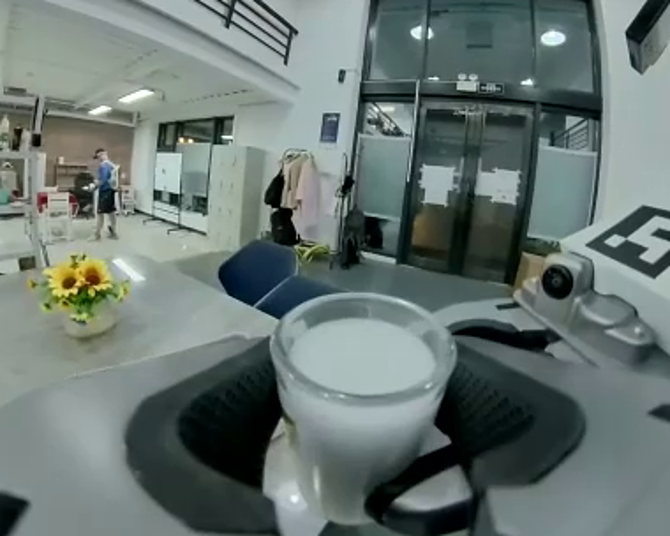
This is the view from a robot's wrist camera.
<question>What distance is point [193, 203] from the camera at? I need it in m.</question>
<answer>The depth is 5.196m.</answer>
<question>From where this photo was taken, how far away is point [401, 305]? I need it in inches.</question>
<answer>It's 3.7in away.</answer>
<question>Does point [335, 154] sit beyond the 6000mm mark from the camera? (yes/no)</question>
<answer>no</answer>
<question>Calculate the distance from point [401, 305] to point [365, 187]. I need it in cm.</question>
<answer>Approximately 401.3cm.</answer>
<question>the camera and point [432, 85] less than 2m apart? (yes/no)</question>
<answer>no</answer>
